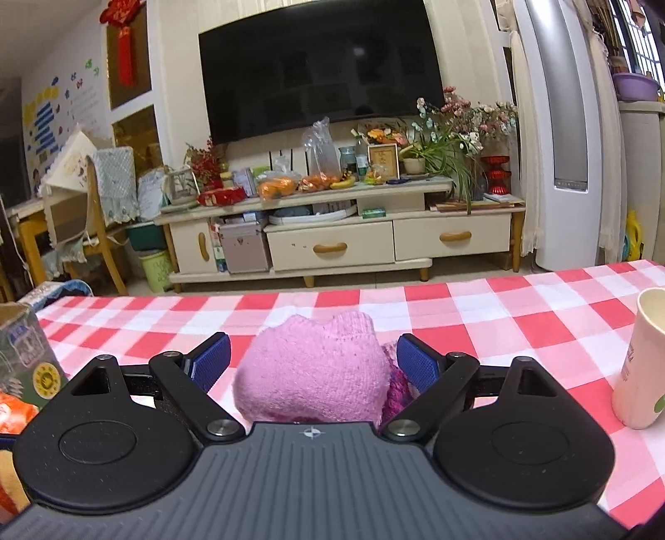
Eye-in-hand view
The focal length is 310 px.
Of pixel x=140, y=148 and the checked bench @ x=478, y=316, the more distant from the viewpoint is pixel x=140, y=148.
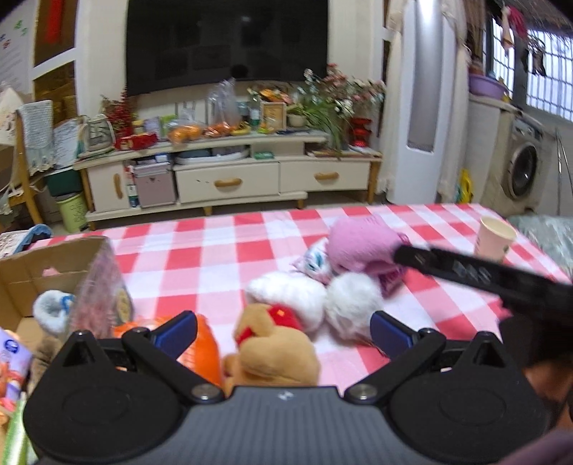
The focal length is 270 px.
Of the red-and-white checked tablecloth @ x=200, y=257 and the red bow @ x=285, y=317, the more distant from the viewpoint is the red-and-white checked tablecloth.
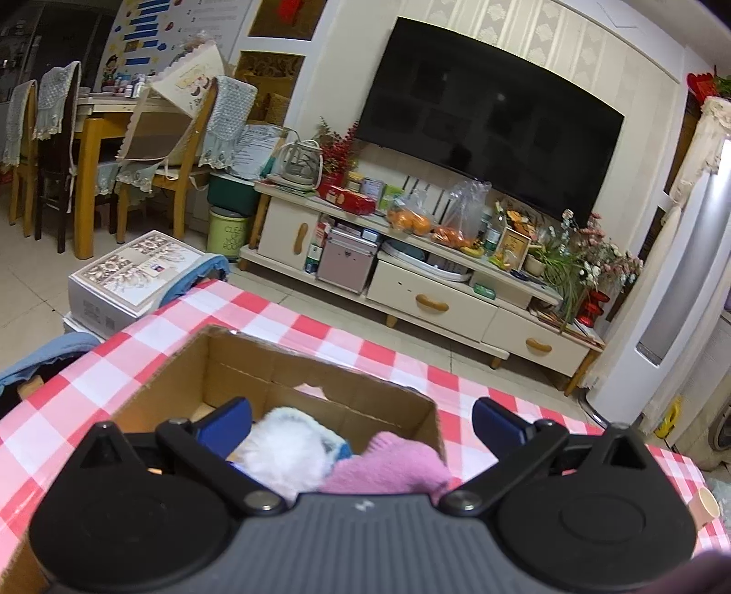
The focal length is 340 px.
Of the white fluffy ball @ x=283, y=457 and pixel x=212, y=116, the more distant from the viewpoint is pixel x=212, y=116.
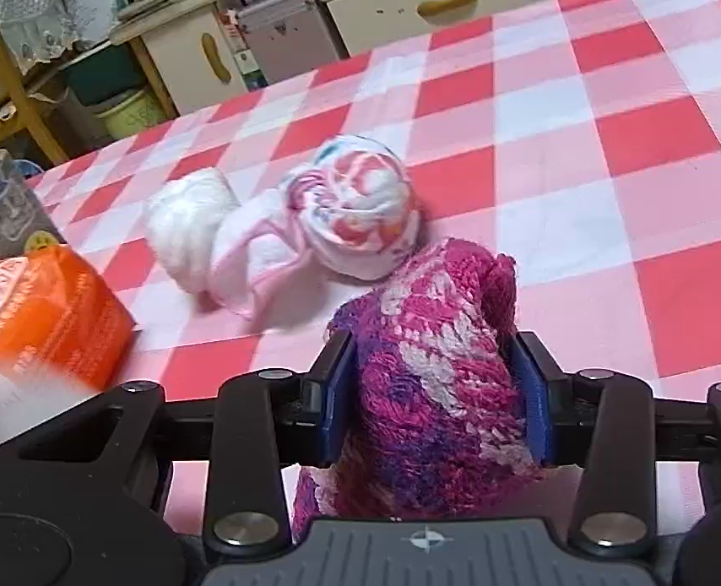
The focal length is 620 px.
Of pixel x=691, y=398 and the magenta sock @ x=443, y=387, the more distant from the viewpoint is pixel x=691, y=398.
